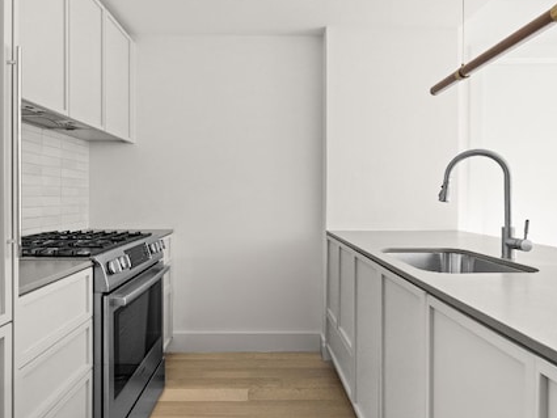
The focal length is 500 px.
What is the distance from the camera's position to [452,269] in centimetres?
230

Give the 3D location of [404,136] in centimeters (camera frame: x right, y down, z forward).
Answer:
(88, -50, 351)

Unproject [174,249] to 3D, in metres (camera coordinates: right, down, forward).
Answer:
(-0.76, 0.30, 3.61)

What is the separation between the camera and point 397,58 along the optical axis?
350cm

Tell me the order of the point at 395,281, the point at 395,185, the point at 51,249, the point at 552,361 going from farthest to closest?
the point at 395,185 > the point at 51,249 > the point at 395,281 > the point at 552,361

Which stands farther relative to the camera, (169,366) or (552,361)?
(169,366)

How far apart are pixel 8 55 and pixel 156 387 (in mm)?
1981

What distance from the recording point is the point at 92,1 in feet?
8.94

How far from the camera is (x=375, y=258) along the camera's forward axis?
1.89 metres

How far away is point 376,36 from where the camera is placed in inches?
138

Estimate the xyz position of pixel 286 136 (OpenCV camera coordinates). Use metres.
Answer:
(0.06, -0.53, 3.66)

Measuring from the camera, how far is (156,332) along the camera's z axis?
2752 mm

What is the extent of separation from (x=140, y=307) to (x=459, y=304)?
171cm

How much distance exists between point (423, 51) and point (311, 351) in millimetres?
2283

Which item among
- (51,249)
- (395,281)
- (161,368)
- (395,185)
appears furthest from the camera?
(395,185)

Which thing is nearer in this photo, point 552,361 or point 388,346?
point 552,361

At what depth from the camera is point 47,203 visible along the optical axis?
2904 millimetres

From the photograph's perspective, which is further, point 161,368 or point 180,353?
point 180,353

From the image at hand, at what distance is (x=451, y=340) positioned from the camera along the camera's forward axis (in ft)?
3.98

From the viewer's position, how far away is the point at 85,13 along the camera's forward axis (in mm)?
2614

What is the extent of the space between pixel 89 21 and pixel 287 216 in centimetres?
182

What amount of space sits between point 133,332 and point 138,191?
5.16ft

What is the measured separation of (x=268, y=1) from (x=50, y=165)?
5.40 ft
